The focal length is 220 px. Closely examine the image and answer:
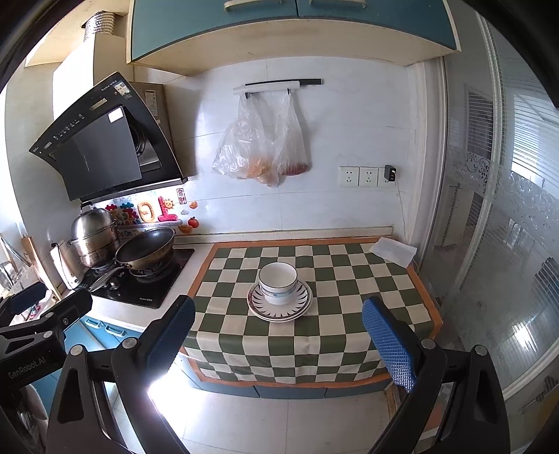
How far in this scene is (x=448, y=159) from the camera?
1.817ft

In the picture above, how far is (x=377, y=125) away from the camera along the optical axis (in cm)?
70.9

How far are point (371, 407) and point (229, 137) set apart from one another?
4.755 feet

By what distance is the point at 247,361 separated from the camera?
1.915 ft

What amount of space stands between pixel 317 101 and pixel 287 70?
0.17m

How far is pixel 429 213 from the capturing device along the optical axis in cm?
71.8

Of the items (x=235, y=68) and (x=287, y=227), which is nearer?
(x=235, y=68)

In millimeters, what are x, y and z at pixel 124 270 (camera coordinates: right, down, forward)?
(-757, 168, 858)

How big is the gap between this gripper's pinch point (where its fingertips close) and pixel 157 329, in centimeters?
7.5

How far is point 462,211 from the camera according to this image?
20.75 inches

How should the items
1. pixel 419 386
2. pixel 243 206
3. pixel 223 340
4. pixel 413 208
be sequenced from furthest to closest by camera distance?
pixel 243 206 > pixel 413 208 > pixel 223 340 > pixel 419 386

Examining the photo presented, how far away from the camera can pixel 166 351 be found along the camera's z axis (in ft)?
0.26

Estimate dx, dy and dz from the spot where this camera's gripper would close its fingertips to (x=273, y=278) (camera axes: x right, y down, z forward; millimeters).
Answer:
(-16, 85, 485)

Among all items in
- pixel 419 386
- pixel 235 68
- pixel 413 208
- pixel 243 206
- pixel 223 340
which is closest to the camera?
pixel 419 386

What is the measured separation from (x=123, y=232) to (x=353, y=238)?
1.29 m

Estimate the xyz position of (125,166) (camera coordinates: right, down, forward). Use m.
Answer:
(-0.574, -0.265, 0.633)

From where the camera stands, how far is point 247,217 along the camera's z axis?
97.1 cm

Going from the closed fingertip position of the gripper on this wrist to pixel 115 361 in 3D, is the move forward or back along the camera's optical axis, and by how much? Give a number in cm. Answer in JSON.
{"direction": "back", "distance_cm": 7.4}

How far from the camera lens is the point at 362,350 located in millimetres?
527

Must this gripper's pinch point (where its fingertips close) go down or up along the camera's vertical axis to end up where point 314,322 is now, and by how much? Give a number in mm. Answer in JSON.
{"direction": "down", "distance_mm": 212}

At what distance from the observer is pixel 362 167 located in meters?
0.81

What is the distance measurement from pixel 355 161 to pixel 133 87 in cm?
85.1

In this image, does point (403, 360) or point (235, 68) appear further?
point (235, 68)

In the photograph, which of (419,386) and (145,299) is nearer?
(419,386)

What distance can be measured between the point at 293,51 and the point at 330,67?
0.527 ft

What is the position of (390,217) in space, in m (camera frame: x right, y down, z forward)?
(0.523, -0.091, 0.915)
